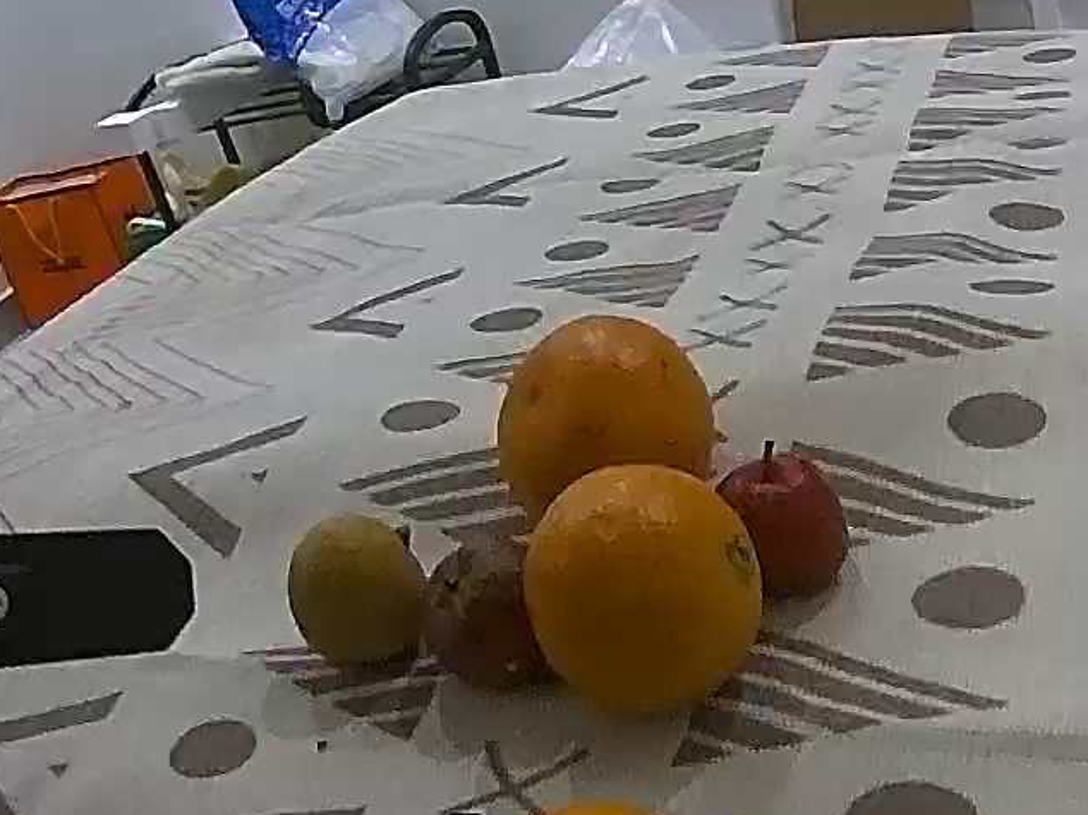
hey, quick one: which side does the yellow-green fruit at pixel <354, 565> need to scoot toward to be centred horizontally in the picture?
[A] right [B] left
Answer: [A] right
In the picture, would the small red fruit at pixel <783, 496> be moved right or left to get to the yellow-green fruit at pixel <354, 565>?
[A] right [B] left
Answer: [B] left
Which way, left or right, should the small orange fruit at pixel <639, 573> be dragged across the image to reach the yellow-green fruit at pixel <354, 565>?
[A] left [B] right
Answer: [A] left
